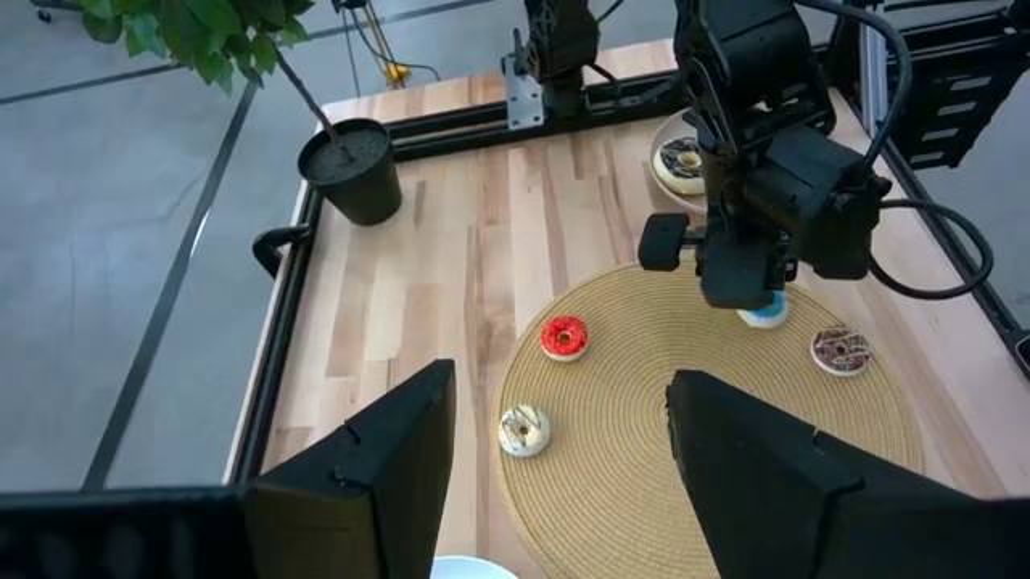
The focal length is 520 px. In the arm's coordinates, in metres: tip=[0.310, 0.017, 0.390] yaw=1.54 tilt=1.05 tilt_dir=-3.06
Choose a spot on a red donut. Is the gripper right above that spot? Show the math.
Red donut: pixel (564, 335)
Going straight down, the gripper lands: below the picture
Error right in the picture ≈ -0.032 m
Error up in the picture ≈ 0.256 m
Picture right, in the arm's axes = (cos(yaw), sin(yaw)) = (cos(1.54), sin(1.54)) = (0.031, 1.000)
Picture up, in the arm's axes = (-sin(yaw), cos(yaw)) = (-1.000, 0.031)
Move = error right × picture right + error up × picture up = -0.032 × (0.031, 1.000) + 0.256 × (-1.000, 0.031) = (-0.257, -0.024) m
Target = tip + move = (0.310, 0.017) + (-0.257, -0.024) = (0.053, -0.007) m
Distance to move = √((-0.257)² + (-0.024)²) = 0.258 m
Lined up (within 0.02 m)? 0.258 ≥ 0.02, so no
